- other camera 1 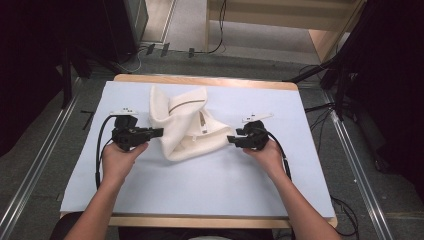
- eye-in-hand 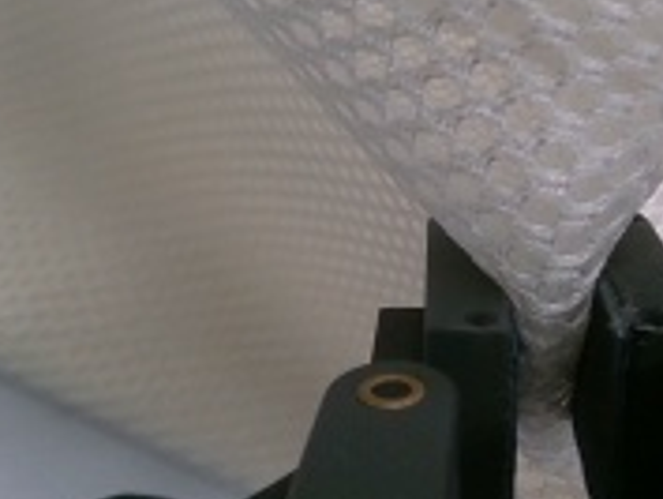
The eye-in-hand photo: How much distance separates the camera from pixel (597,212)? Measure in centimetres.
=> Roughly 9 centimetres.
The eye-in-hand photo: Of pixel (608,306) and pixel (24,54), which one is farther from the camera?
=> Pixel (24,54).
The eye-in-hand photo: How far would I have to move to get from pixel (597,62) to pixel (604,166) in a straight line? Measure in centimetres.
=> Roughly 1 centimetre.
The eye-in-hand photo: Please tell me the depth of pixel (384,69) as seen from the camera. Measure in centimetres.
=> Roughly 9 centimetres.
